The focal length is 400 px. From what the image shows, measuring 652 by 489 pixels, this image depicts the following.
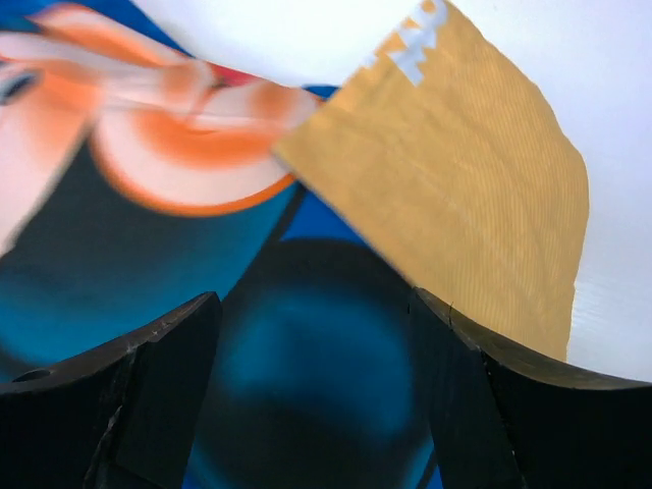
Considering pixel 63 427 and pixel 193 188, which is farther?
pixel 193 188

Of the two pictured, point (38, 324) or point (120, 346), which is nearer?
point (120, 346)

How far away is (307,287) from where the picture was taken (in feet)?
0.58

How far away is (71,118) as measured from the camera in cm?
22.2

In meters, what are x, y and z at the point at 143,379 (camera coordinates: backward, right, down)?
(-0.087, -0.040, 0.029)

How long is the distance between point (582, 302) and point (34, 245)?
1.223ft

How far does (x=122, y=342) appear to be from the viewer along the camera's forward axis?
0.10m

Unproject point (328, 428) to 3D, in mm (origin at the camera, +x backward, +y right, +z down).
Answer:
(-164, 1, 75)

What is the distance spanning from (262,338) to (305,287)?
0.03 meters

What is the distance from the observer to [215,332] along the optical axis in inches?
5.58

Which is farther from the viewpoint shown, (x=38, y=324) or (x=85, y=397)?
(x=38, y=324)

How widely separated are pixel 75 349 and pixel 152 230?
0.239 feet

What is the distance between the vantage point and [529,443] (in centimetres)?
6.1

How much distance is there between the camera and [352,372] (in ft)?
0.54

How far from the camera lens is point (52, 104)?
22.9 cm

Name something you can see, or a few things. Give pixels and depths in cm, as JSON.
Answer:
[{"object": "dark ear", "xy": [306, 357], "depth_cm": 16.7}]

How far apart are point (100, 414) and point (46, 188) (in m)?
0.18

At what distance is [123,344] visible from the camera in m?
0.09
